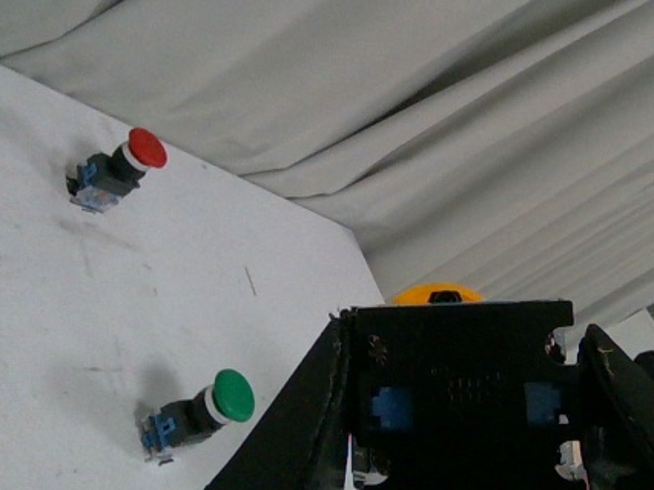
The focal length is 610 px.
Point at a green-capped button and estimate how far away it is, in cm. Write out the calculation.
Position in the image: (232, 390)
Endpoints: (234, 370), (234, 420)
Span in the image = 420 - 370 = 50 px
True span ≈ 3.3 cm
Depth = focal length * true span / span in the image = 610 * 3.3 / 50 = 40.3 cm
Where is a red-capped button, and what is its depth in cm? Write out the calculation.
Position in the image: (146, 146)
Endpoints: (130, 132), (163, 165)
Span in the image = sqrt((163 - 130)^2 + (165 - 132)^2) = 47 px
True span ≈ 3.6 cm
Depth = focal length * true span / span in the image = 610 * 3.6 / 47 = 46.7 cm
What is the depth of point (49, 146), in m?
0.509
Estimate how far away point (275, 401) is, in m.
0.077
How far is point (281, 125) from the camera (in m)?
0.710
